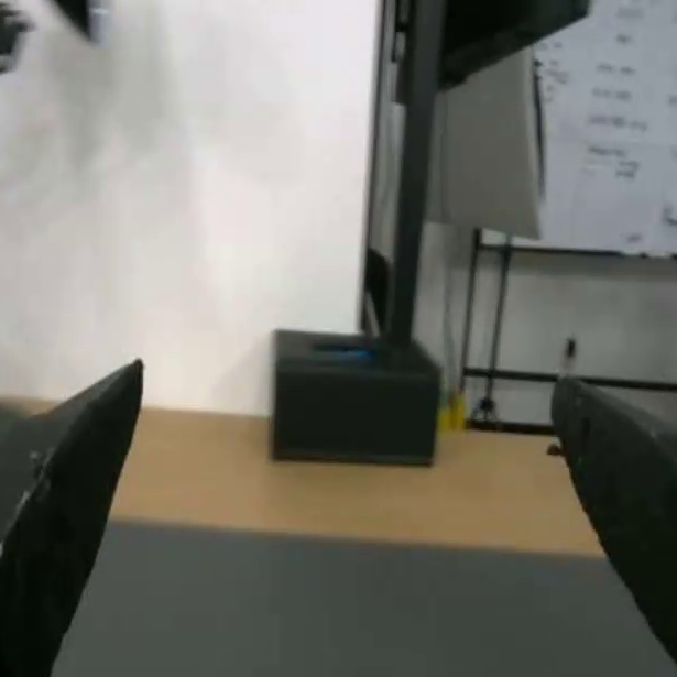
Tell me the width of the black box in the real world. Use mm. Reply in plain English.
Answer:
Maybe 198 mm.
